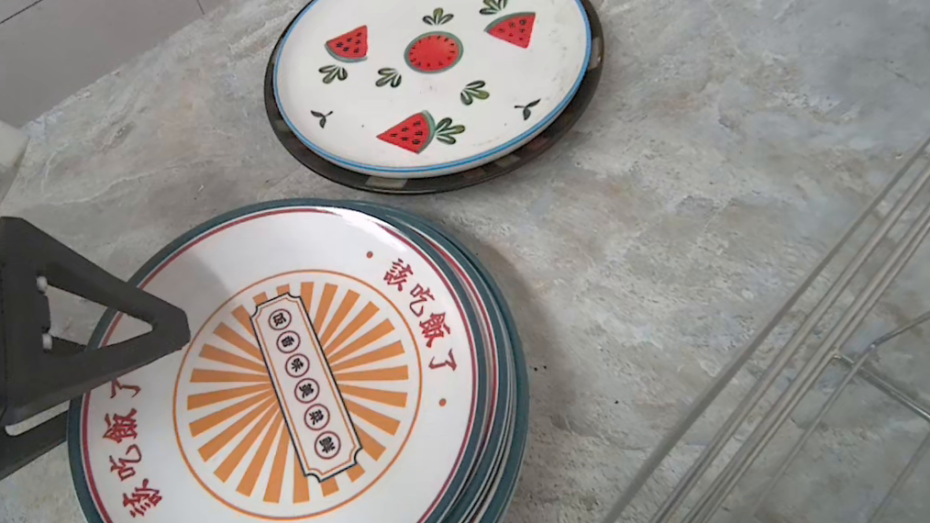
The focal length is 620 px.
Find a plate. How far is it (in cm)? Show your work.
Location: (413, 81)
Edges: (274, 127), (587, 4)
Size in pixels = √((587 - 274)² + (127 - 4)²) = 336 px
True size ≈ 21.7 cm
Distance = focal length × true size / size in pixels = 620 × 21.7 / 336 = 40.0 cm
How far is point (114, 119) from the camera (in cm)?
47.3
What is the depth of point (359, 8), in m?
0.459
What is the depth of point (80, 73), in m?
0.561
